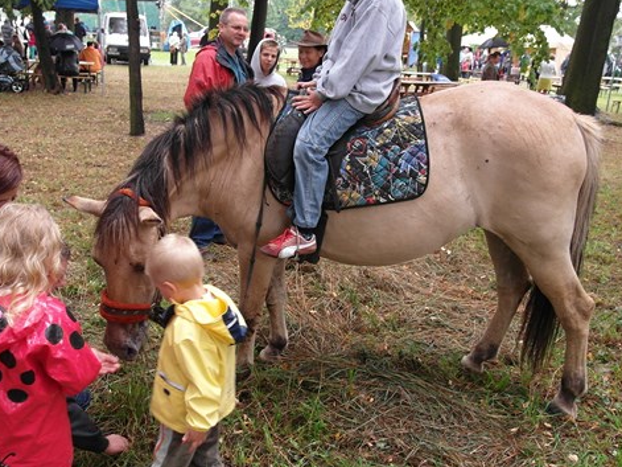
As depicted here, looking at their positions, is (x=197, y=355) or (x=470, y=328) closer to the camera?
(x=197, y=355)

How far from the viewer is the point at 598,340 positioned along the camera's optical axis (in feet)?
13.1

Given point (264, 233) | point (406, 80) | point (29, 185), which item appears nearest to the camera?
point (264, 233)

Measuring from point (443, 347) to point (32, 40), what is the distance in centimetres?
2373

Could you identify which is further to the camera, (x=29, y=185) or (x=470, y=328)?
(x=29, y=185)

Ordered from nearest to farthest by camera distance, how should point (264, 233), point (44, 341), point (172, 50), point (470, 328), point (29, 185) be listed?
point (44, 341), point (264, 233), point (470, 328), point (29, 185), point (172, 50)

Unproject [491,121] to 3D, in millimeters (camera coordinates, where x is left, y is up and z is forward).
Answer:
(-924, 577, 2882)

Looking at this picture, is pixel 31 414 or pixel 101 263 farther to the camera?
pixel 101 263

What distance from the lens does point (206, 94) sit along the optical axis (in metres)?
2.97

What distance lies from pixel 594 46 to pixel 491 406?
11248mm

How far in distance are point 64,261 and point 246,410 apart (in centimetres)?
144

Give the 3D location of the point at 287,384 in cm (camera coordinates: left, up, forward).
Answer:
(14, -87, 320)

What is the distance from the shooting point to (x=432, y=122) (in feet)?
9.68

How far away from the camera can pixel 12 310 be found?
168 centimetres

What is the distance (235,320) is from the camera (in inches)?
79.0

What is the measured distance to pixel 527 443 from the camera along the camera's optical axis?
2923 mm

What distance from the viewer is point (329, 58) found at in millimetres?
2997

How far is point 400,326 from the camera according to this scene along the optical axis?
4.09 m

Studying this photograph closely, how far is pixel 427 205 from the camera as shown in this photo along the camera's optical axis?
291cm

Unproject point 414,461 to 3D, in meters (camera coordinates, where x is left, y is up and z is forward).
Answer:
(-0.50, -1.10, 2.73)

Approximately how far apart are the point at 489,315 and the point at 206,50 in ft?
10.7

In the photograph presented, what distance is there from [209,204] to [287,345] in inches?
47.3

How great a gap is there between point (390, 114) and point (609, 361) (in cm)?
228
